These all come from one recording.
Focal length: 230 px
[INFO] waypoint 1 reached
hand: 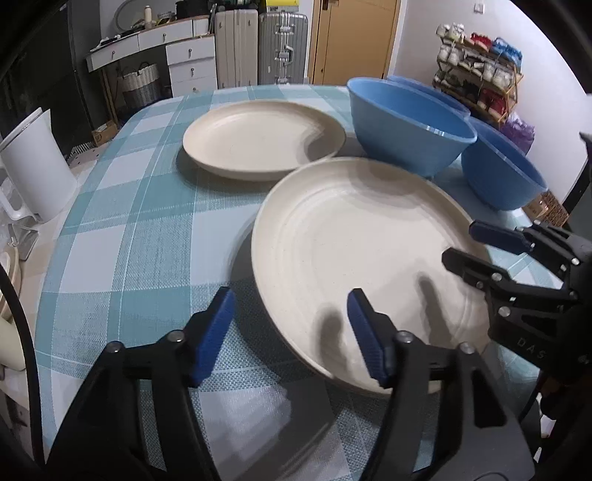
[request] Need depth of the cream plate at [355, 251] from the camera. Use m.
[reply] It's roughly 0.190 m from the lens.
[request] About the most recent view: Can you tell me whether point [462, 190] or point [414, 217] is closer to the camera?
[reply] Point [414, 217] sits closer.
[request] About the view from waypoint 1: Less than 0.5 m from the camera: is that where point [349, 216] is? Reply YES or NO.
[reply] YES
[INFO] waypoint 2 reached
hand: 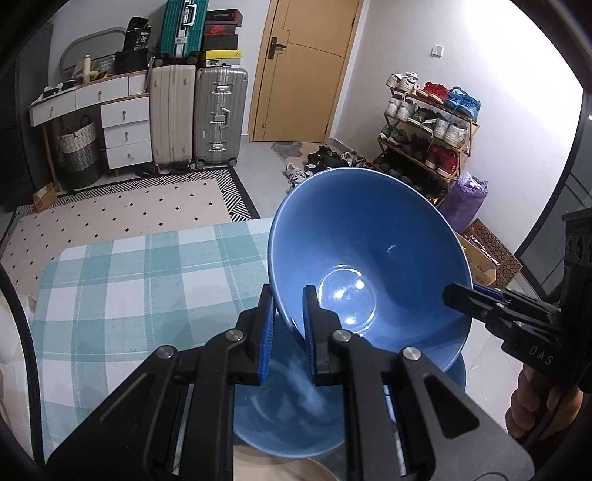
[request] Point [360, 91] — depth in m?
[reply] Approximately 2.388 m.
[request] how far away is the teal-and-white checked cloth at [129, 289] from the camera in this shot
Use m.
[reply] The camera is 0.394 m from the teal-and-white checked cloth at [129, 289].
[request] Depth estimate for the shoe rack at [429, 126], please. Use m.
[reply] The shoe rack at [429, 126] sits about 1.368 m away.
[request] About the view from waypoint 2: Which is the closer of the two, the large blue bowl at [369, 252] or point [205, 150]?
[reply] That would be the large blue bowl at [369, 252].
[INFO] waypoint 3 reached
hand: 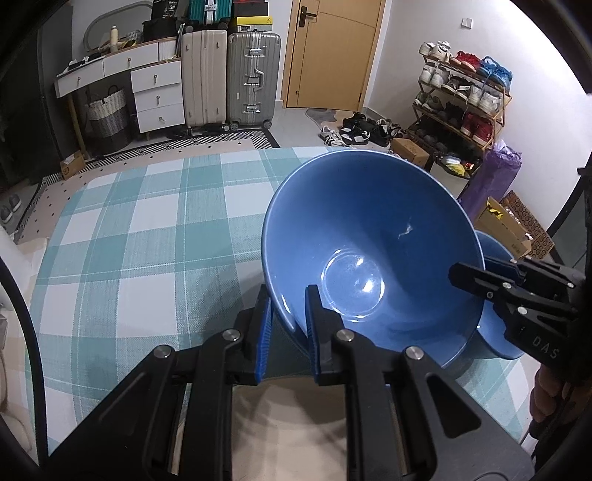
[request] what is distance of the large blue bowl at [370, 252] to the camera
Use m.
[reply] Maybe 0.224 m.
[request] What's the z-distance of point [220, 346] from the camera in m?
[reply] Approximately 0.069 m.
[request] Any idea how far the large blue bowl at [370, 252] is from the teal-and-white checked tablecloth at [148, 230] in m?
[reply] ~0.334 m
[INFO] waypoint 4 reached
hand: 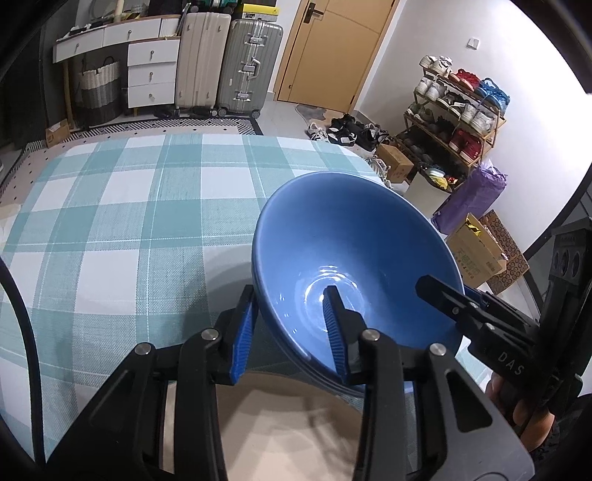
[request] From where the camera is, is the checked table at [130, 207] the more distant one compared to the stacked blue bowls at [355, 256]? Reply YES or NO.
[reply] YES
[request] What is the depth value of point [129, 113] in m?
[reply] It's 1.447 m away.
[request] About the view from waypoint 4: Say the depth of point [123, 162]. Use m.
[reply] The depth is 0.333 m.
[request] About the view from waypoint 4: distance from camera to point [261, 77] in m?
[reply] About 1.552 m.
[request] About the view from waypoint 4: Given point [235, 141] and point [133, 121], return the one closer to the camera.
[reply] Point [235, 141] is nearer.
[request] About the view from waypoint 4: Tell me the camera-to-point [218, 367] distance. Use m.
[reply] It's 0.063 m away.
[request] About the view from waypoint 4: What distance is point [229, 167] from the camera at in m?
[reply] Looks like 0.401 m.
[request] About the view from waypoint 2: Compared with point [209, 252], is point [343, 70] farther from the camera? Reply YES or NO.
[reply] YES
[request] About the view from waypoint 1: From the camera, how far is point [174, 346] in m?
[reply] That's 0.064 m.
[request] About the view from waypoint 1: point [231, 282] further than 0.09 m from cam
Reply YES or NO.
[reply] YES
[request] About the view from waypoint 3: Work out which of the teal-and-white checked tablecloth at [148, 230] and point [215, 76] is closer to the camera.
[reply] That's the teal-and-white checked tablecloth at [148, 230].
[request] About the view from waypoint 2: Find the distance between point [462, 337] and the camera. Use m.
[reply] Around 0.119 m.
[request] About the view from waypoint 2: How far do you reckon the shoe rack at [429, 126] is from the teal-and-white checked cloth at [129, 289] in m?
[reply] Roughly 1.967 m in a straight line.
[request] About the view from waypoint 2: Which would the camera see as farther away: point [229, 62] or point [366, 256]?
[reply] Point [229, 62], I'd say.
